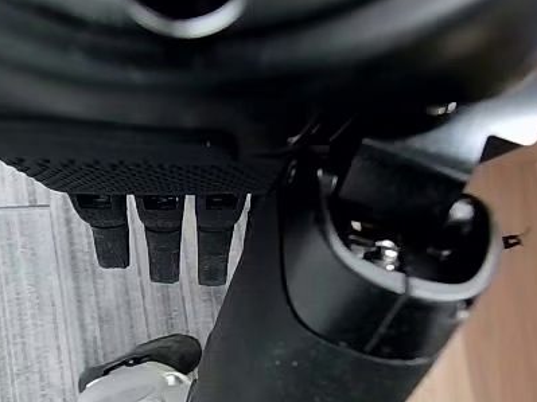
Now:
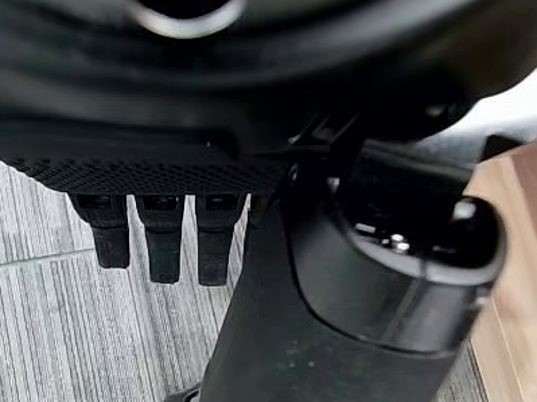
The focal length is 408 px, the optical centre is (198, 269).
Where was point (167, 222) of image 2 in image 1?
on the gripper
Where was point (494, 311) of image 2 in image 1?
hidden
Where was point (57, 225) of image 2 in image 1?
out of view
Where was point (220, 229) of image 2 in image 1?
on the gripper
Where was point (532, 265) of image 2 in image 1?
hidden
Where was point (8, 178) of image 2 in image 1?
out of view
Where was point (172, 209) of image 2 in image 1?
on the gripper
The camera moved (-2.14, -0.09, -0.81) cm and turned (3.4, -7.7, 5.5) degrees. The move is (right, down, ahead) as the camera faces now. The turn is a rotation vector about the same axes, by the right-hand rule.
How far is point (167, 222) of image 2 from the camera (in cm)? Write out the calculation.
In image 1: it moves with the camera, so can't triangulate
Depth ≈ 13.9 cm
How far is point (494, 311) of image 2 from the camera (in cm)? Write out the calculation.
In image 1: hidden, so can't triangulate
Depth ≈ 61.2 cm
